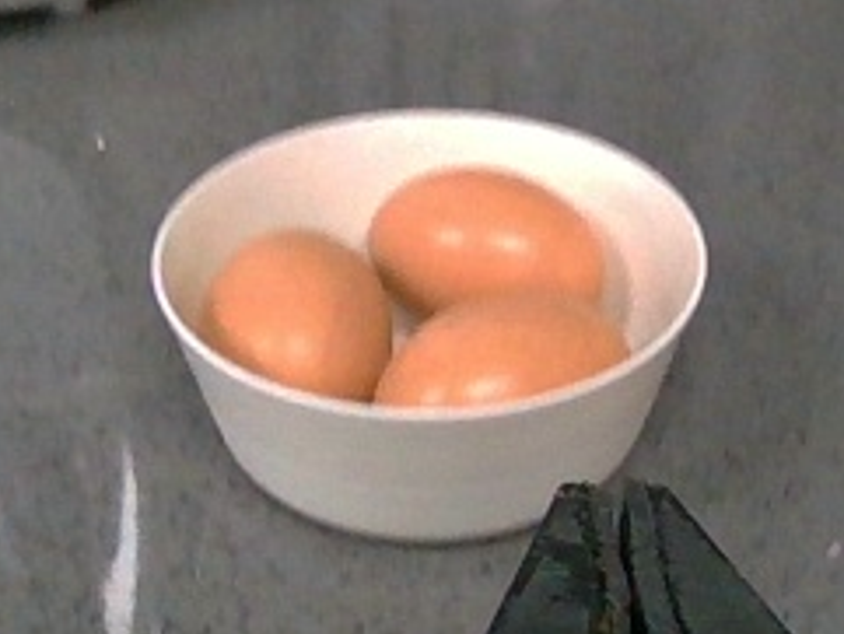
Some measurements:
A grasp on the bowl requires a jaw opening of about one hundred nine millimetres.
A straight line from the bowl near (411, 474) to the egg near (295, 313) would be forty-five millimetres long.
